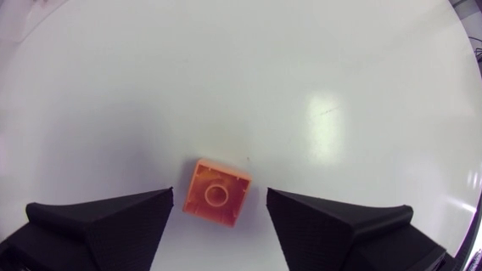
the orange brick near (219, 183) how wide The orange brick near (219, 183) measures 3.2 centimeters across.
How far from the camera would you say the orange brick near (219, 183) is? The orange brick near (219, 183) appears at a camera distance of 10.9 centimeters.
